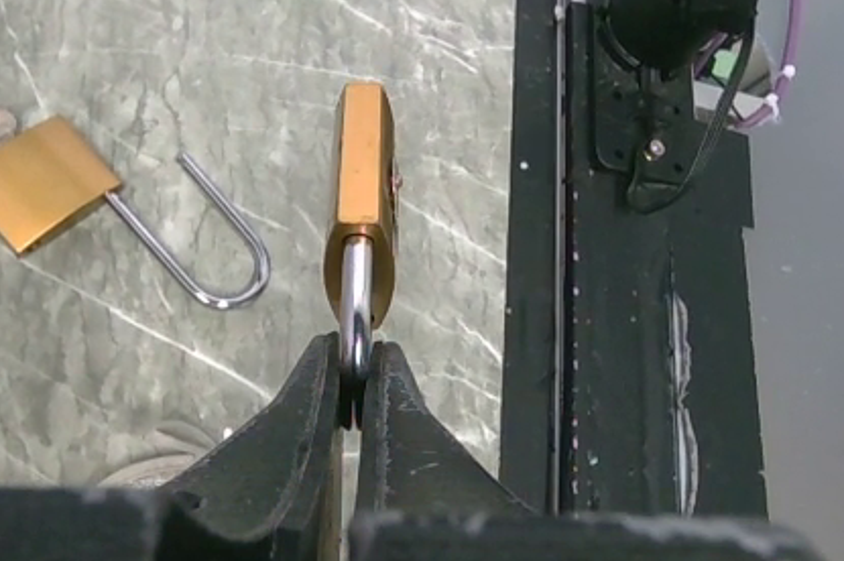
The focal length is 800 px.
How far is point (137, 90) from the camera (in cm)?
40.2
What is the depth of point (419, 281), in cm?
41.5
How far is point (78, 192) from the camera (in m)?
0.36
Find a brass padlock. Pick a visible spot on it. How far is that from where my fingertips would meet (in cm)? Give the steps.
Where the fingertips would meet: at (364, 360), depth ~ 14.9 cm
Brass padlock: at (365, 218), depth ~ 12.7 cm
Ahead = object depth - fingertip depth = 12.7 - 14.9 = -2.2 cm
Right of the fingertips ~ 0.1 cm
Down from the fingertips ~ -2.5 cm
Distance = sqrt(ahead**2 + right**2 + down**2) = sqrt((-2.2)**2 + 0.1**2 + (-2.5)**2) = 3.3 cm
